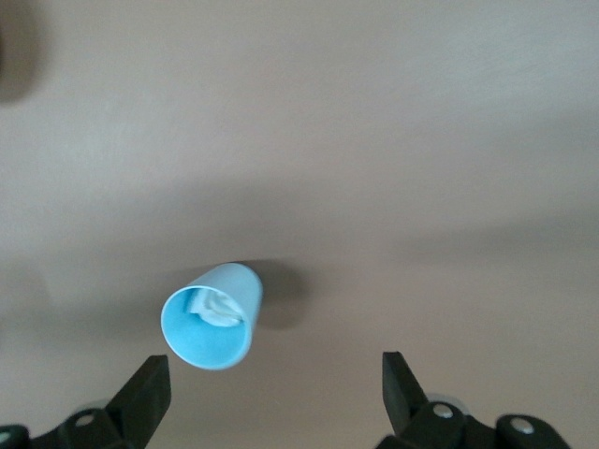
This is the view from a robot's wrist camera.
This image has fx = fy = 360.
**How much further along its pointing direction must the tool tip go to reach the level of the light-blue cup?
A: 6.7 inches
B: 14.6 inches**
A

**is it lined up with the light-blue cup within 2 inches or not
A: Yes
B: No**
B

